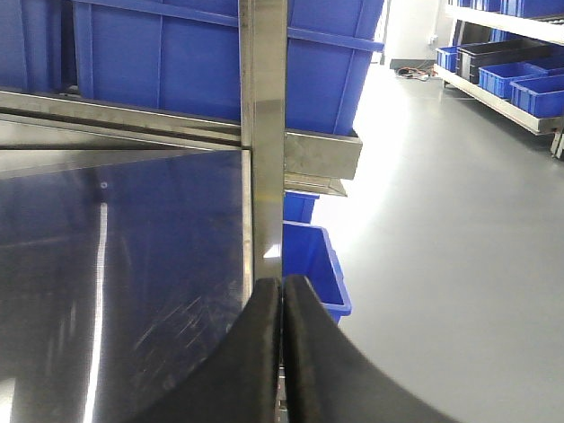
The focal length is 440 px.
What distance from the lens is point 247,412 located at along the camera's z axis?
0.202ft

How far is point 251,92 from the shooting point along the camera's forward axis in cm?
61.3

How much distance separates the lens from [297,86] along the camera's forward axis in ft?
2.339

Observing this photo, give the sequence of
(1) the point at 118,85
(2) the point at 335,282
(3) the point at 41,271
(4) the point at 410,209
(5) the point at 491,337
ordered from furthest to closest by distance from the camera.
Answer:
(4) the point at 410,209 > (5) the point at 491,337 > (2) the point at 335,282 > (1) the point at 118,85 > (3) the point at 41,271

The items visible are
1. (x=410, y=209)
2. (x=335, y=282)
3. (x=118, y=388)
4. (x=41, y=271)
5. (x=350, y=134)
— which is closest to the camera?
(x=118, y=388)

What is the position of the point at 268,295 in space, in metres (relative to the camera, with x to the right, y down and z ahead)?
(-0.003, 0.020, 0.104)

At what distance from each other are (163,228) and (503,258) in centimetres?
166.8

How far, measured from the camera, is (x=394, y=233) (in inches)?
75.99

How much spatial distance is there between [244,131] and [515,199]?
6.471 feet

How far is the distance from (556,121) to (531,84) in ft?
1.035

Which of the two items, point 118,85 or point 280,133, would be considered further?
point 118,85

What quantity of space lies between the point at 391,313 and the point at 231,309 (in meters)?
1.246

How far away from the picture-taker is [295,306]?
98 millimetres

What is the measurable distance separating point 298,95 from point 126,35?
277 millimetres

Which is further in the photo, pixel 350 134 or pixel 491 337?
pixel 491 337

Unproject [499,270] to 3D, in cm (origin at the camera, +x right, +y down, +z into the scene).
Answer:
(82.2, 22.4, 170.7)

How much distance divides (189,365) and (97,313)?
89mm

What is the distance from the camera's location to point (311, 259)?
1371mm

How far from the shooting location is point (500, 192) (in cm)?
227.5

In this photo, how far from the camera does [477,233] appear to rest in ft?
6.343

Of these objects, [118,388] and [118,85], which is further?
[118,85]

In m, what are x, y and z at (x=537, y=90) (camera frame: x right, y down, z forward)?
(1.673, -0.797, 2.929)

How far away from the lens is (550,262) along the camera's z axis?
69.21 inches
